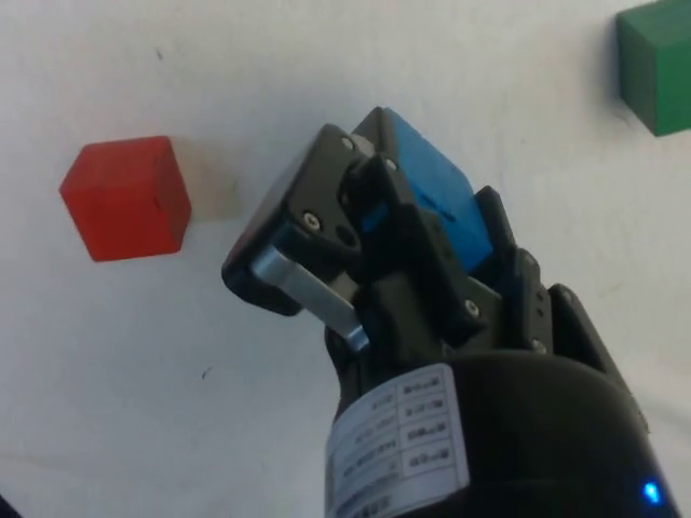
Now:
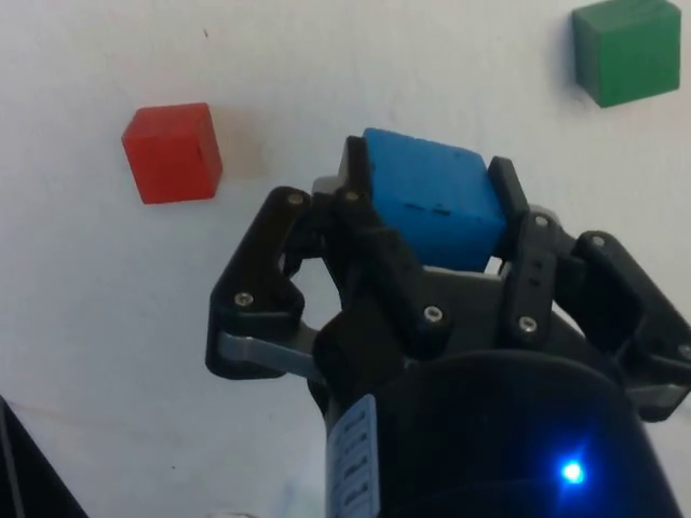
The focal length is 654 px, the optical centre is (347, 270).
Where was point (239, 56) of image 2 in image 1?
[203, 80]
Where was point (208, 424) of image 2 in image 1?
[196, 478]
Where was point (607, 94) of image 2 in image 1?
[663, 120]
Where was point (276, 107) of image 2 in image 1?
[253, 138]
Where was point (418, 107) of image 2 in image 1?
[425, 133]
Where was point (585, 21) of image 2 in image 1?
[636, 29]
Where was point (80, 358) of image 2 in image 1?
[45, 416]
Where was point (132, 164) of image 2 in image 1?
[75, 218]
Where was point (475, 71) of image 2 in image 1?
[495, 89]
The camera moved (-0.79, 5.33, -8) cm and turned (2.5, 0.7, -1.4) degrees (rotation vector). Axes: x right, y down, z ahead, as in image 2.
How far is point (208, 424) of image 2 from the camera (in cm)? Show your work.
Same point in image 1: (196, 478)
Lens distortion: small
Corrected for the turn = (196, 478) rotated by (-2.5, -0.7, 1.4) degrees = (180, 507)
Disparity in y = 507 - 424 = 83 px
Pixels from centre = 507 - 270 = 237 px
Depth = (focal length * move down - pixels from centre * move ahead) / disparity = (654 * 5.33 - 237 * (-8)) / 83 = (3485.82 - (-1896)) / 83 = 5381.82 / 83 = 64.8 cm
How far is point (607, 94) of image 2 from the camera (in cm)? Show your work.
Same point in image 1: (663, 120)
Lens distortion: small
Corrected for the turn = (663, 120) rotated by (-2.5, -0.7, 1.4) degrees = (654, 158)
Disparity in y = 158 - 94 = 64 px
Pixels from centre = 158 - 270 = -112 px
Depth = (focal length * move down - pixels from centre * move ahead) / disparity = (654 * 5.33 - (-112) * (-8)) / 64 = (3485.82 - 896) / 64 = 2589.82 / 64 = 40.5 cm
